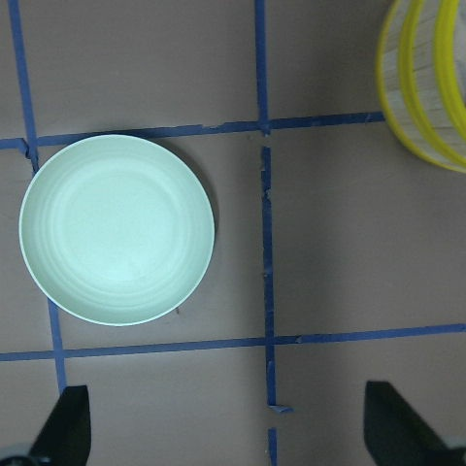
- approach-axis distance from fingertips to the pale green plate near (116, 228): 32.8 cm
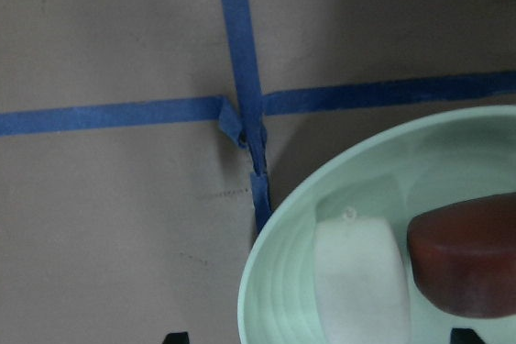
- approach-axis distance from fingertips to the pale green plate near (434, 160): 2.1 cm
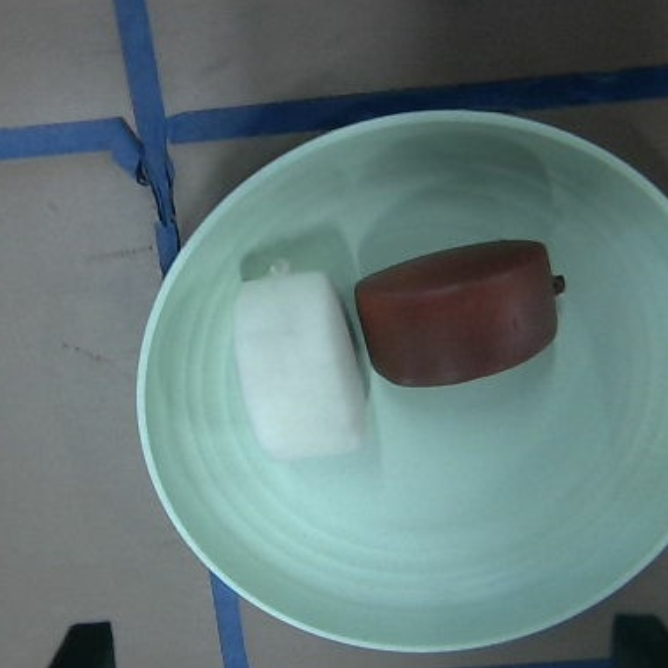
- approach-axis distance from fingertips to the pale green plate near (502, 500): 14.5 cm
